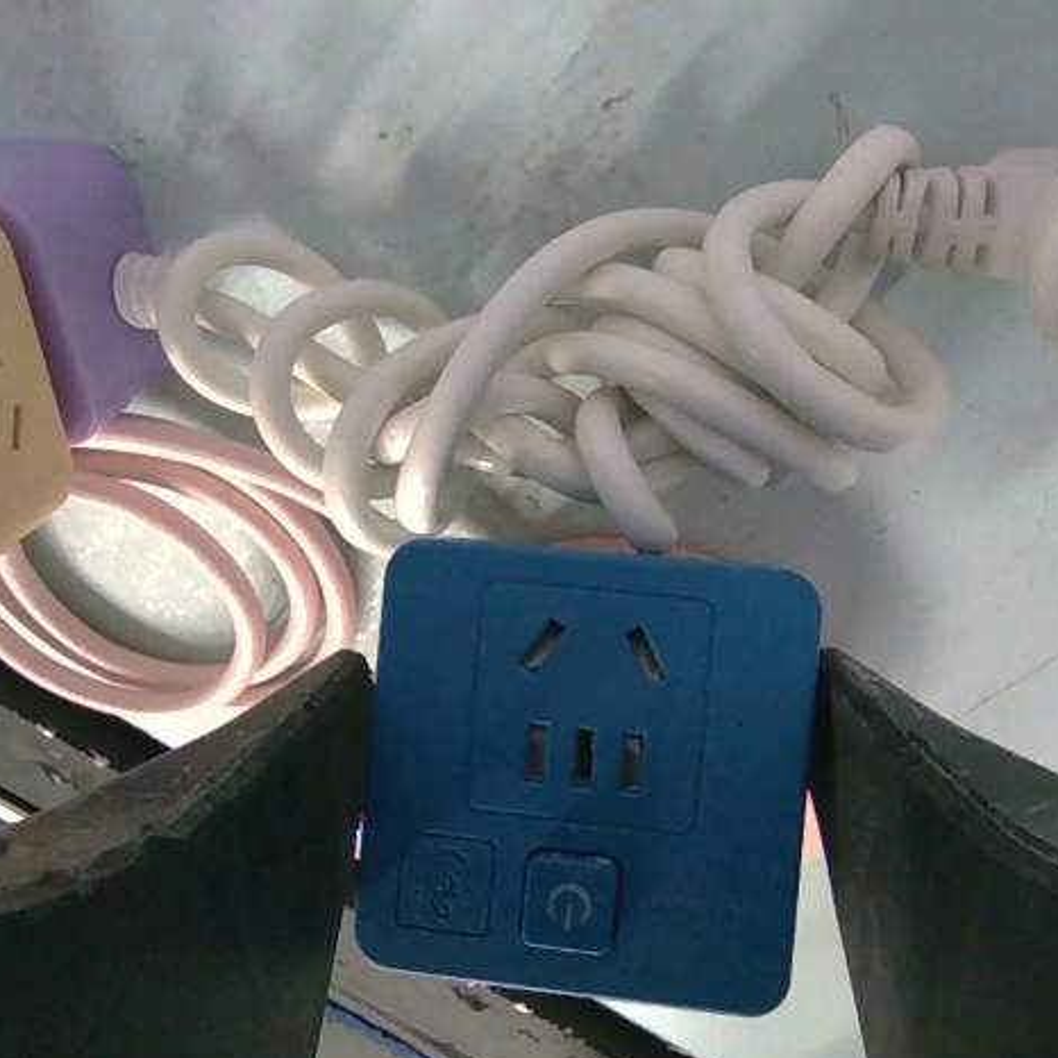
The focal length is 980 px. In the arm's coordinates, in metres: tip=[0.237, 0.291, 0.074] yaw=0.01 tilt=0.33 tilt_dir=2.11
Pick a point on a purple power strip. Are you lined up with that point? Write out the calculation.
Purple power strip: at (53, 191)
Where the gripper would land: (582, 663)
Gap right in the picture ≈ -0.100 m
Gap up in the picture ≈ 0.056 m
Picture right, in the arm's axes = (cos(yaw), sin(yaw)) = (cos(0.01), sin(0.01)) = (1.000, 0.010)
Picture up, in the arm's axes = (-sin(yaw), cos(yaw)) = (-0.010, 1.000)
Move = gap right * picture right + gap up * picture up = -0.100 * (1.000, 0.010) + 0.056 * (-0.010, 1.000) = (-0.101, 0.055) m
Goal = tip + move = (0.237, 0.291) + (-0.101, 0.055) = (0.136, 0.346) m
Length of the move = sqrt((-0.101)^2 + 0.055^2) = 0.115 m
Lined up (within 0.02 m)? 0.115 >= 0.02, so no
